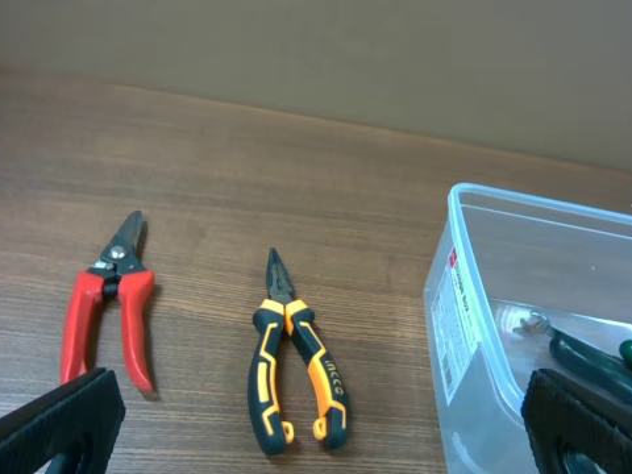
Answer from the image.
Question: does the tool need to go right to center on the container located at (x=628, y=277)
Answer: Yes

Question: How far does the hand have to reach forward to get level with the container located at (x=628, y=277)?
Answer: 21.9 cm from the fingertips.

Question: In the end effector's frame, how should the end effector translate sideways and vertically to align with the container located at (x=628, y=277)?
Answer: Go 24.0 cm to the right and 10.4 cm down.

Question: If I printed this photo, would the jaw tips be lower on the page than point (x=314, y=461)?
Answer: No.

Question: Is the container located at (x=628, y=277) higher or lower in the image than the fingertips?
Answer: The container located at (x=628, y=277) is higher in the image.

